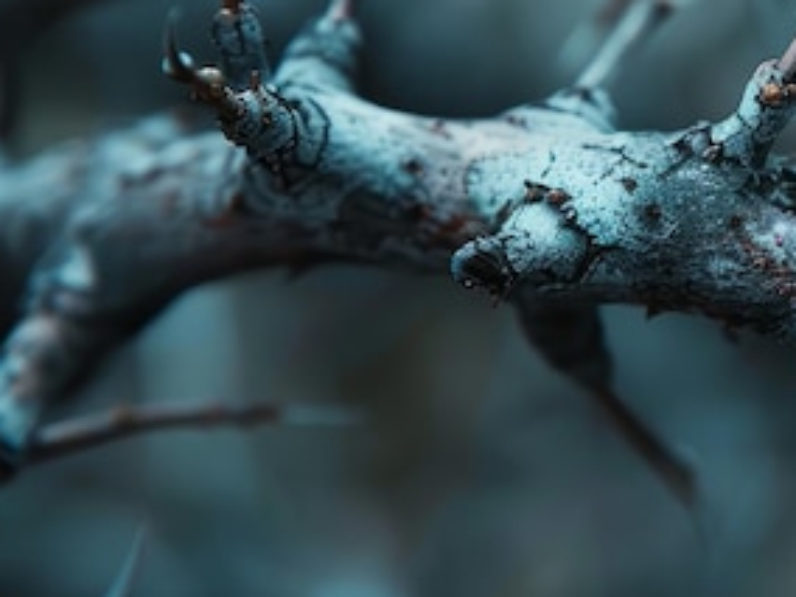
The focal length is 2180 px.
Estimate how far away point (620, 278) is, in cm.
19.6
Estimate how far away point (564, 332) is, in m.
0.22
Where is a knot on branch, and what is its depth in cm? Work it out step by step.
Pixel: (525, 248)
Edge pixels: (455, 278), (575, 225)
Apparent span = √((575 - 455)² + (278 - 225)²) = 131 px
True span ≈ 1.2 cm
Distance from the camera = focal length × true span / apparent span = 2180 × 1.2 / 131 = 20.0 cm
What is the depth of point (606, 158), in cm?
19.9
